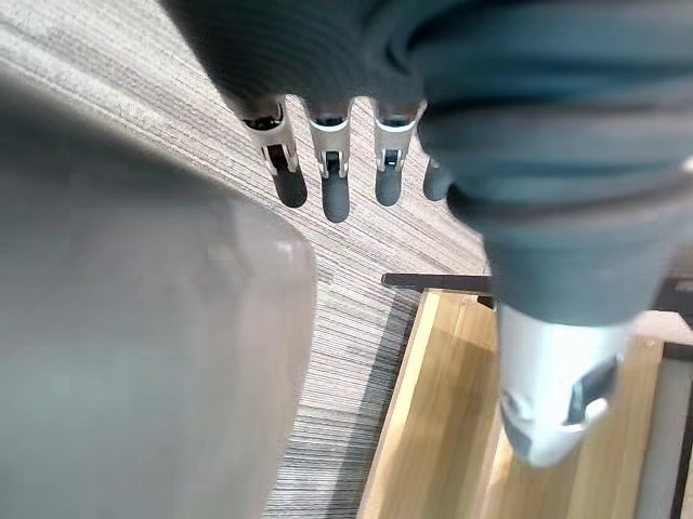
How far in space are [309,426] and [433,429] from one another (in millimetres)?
197

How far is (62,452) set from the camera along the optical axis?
11.4cm

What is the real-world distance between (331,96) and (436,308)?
489mm

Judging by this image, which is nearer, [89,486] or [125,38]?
[89,486]

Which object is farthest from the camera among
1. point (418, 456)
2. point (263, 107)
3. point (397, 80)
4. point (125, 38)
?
point (418, 456)

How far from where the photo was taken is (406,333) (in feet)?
2.039

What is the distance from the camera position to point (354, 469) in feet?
1.846

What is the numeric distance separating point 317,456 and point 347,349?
0.173 metres

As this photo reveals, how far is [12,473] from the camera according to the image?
10.4cm

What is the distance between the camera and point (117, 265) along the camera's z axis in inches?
5.62

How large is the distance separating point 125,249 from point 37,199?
0.034 meters

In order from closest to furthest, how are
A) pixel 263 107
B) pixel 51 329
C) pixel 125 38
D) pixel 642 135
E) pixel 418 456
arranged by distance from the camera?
pixel 642 135 → pixel 263 107 → pixel 51 329 → pixel 125 38 → pixel 418 456

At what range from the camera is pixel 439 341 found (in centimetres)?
52.9

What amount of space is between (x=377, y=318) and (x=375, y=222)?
0.565 feet

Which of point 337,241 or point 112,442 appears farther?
point 337,241

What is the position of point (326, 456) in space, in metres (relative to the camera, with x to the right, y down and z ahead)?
(-0.048, 0.308, 0.530)

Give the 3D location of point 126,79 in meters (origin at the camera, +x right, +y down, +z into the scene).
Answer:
(-0.261, -0.214, 0.371)

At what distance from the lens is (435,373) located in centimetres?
52.2

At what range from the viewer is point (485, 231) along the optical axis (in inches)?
2.10

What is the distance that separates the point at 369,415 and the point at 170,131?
528 mm

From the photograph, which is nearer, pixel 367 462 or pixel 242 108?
pixel 242 108

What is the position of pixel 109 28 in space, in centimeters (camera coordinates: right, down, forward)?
(-27.3, -26.5, 35.9)

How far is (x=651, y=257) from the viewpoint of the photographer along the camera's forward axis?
4.7 cm
